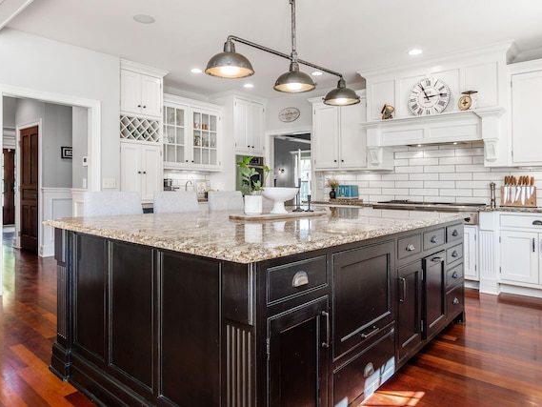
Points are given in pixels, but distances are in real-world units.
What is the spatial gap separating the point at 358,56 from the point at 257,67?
4.04ft

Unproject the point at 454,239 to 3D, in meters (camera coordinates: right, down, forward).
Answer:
(1.34, 0.26, 2.91)

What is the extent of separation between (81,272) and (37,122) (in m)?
4.93

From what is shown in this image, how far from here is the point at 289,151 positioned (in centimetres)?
1062

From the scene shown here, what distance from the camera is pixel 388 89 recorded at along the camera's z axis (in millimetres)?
4842

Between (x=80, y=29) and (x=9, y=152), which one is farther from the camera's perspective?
(x=9, y=152)

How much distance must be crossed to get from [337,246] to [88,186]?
3.83 m

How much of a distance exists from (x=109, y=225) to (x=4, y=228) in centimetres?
929

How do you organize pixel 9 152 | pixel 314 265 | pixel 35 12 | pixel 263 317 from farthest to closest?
pixel 9 152, pixel 35 12, pixel 314 265, pixel 263 317

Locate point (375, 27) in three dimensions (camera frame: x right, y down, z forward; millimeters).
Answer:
(978, -1646, 3710)

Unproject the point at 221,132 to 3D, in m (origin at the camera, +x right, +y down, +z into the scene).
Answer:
(-0.80, -1.13, 6.37)

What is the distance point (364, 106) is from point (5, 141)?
860cm

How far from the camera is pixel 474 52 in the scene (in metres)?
4.20

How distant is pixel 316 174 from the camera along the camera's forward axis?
6110 mm

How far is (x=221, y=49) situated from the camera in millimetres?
4296

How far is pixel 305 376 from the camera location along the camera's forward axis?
1.49 m

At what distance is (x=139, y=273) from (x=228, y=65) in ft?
4.53

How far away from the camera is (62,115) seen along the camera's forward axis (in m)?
6.08

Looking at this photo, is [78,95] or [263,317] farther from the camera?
[78,95]

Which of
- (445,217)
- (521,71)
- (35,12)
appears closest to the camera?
(445,217)

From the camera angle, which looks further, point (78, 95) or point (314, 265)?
point (78, 95)

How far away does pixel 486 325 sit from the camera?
3.04m

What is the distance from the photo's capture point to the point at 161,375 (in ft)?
5.37
